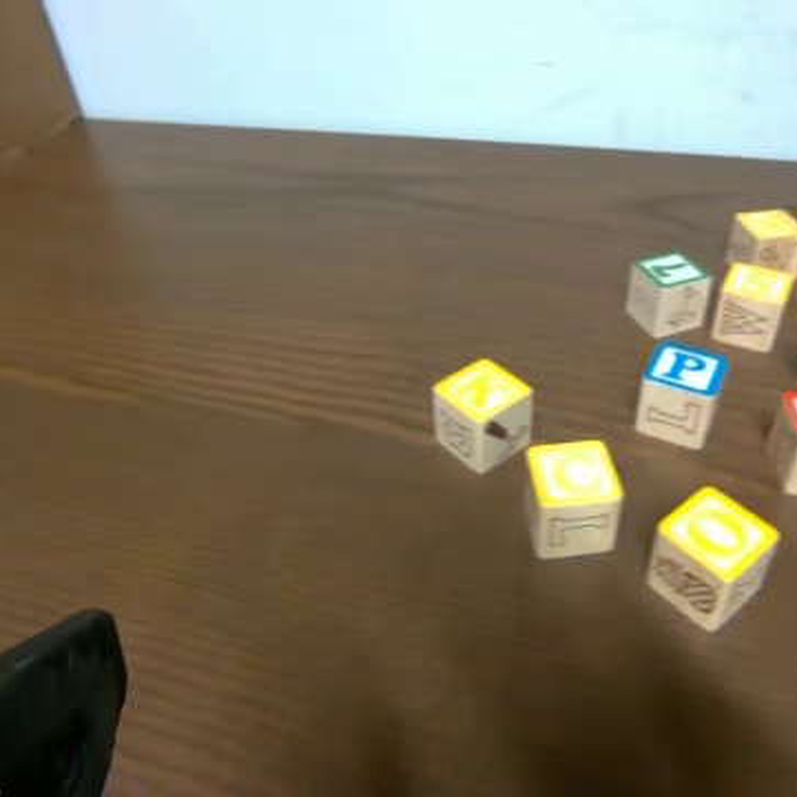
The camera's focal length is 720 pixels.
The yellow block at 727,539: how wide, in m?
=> 0.029
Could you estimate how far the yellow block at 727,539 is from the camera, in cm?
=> 23.5
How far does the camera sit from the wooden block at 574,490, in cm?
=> 25.3
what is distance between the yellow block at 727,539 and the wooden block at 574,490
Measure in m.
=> 0.053
